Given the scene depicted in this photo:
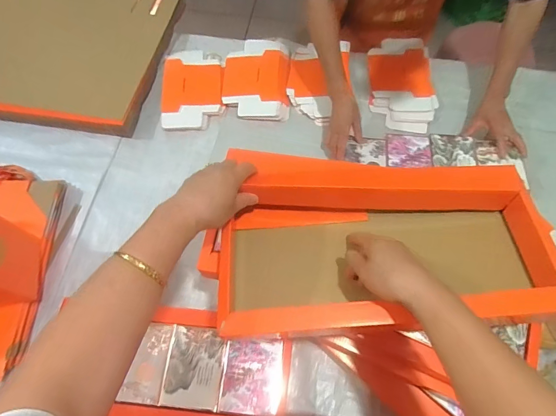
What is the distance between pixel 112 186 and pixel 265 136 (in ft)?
1.22

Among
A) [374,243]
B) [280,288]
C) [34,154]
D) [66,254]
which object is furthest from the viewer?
[34,154]

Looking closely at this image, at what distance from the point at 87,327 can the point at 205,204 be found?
0.551 ft

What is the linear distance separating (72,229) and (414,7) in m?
1.00

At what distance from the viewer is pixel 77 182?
814 mm

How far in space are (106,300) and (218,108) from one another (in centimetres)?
64.2

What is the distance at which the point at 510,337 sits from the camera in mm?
528

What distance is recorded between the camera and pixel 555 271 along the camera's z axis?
435 millimetres

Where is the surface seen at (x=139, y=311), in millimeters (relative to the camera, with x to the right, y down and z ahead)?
(-134, 101, 350)

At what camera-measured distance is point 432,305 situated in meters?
0.35

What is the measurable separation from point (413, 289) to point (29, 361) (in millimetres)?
346

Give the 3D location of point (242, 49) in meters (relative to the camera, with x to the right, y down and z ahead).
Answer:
(-0.093, -0.415, 0.943)

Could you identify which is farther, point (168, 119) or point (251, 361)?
point (168, 119)

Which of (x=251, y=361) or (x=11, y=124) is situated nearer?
(x=251, y=361)

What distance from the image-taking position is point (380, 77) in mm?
911

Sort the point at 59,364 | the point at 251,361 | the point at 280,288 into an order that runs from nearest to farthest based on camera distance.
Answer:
the point at 59,364, the point at 280,288, the point at 251,361

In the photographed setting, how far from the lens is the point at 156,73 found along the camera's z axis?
2.998 ft

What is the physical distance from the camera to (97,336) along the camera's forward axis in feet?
1.05

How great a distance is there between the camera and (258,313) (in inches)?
16.82

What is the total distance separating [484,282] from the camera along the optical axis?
484 millimetres

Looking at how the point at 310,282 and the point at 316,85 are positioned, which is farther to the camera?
the point at 316,85

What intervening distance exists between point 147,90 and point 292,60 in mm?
371

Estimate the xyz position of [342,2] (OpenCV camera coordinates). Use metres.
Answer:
(0.172, -0.546, 0.963)
